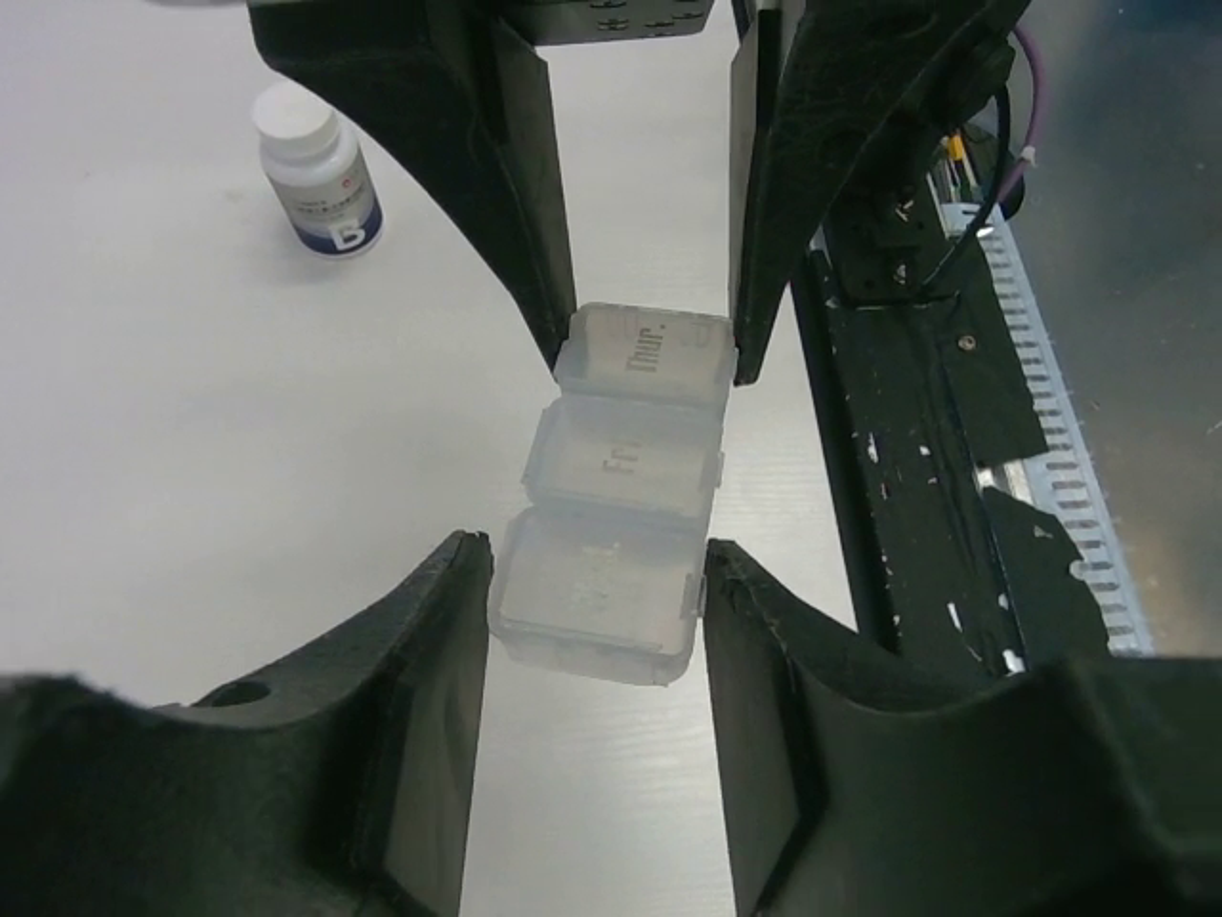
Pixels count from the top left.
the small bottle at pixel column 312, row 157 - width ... 4.8 centimetres.
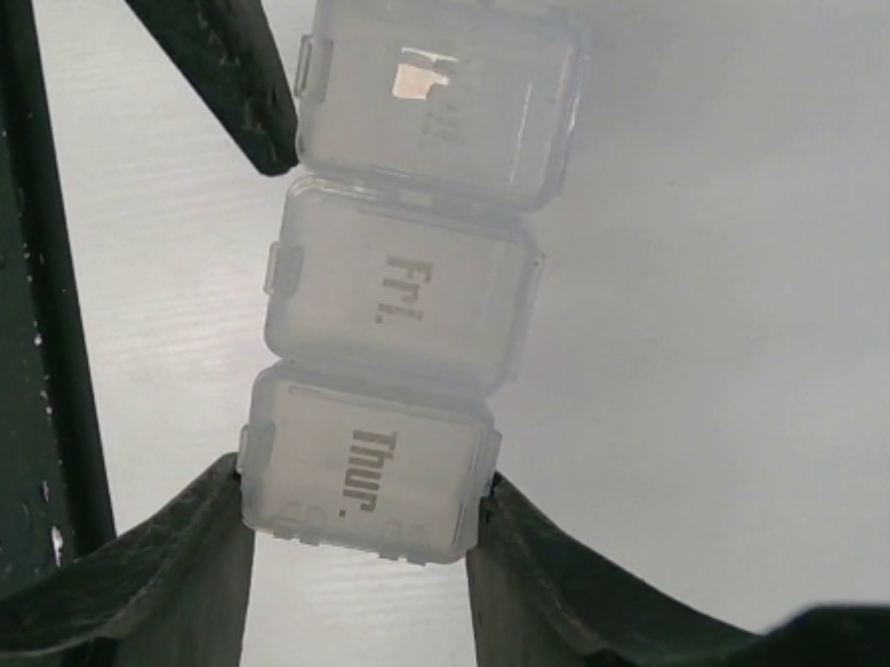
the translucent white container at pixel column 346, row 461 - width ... 2.7 centimetres.
